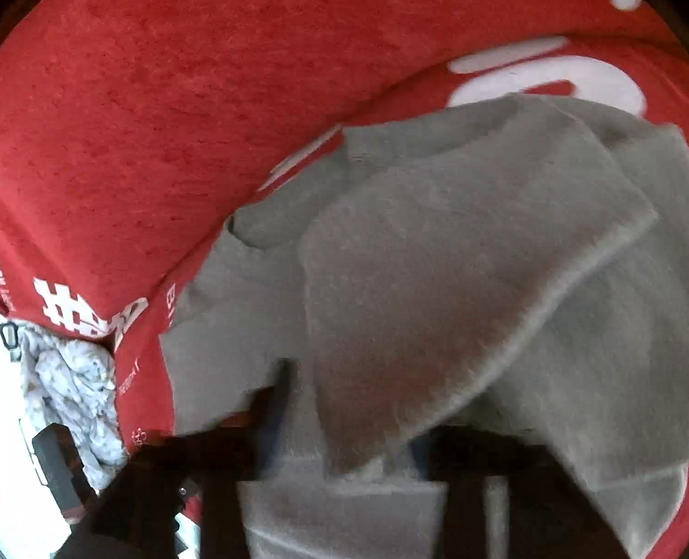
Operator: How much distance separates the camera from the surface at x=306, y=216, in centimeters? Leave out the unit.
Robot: 19.0
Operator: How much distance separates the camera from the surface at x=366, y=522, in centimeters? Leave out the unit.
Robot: 11.9
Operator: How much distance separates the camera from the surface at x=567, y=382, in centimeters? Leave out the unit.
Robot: 8.4
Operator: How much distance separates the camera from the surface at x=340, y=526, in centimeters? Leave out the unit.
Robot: 12.7
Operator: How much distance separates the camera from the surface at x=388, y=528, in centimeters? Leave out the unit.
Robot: 11.1
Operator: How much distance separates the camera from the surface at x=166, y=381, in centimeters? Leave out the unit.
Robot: 32.3
